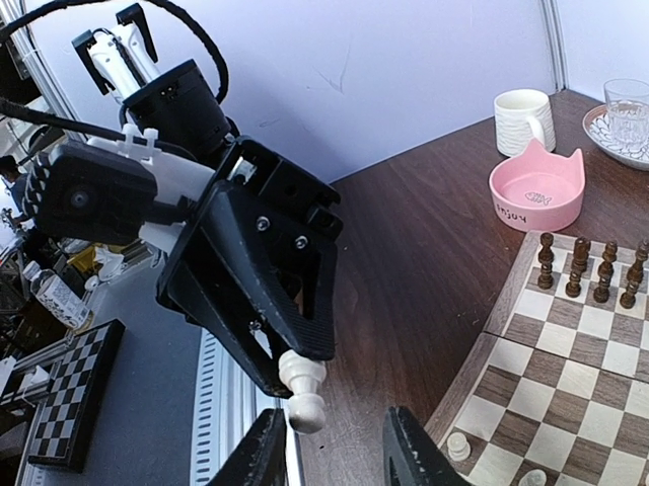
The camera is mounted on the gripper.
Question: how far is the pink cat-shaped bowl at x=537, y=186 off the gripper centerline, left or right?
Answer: 278 mm right

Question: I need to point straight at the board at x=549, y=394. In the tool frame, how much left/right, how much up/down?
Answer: 166 mm right, 104 mm down

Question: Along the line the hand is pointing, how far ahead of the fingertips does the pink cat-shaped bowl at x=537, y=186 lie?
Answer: About 336 mm

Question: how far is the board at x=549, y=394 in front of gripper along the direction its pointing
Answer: About 81 mm

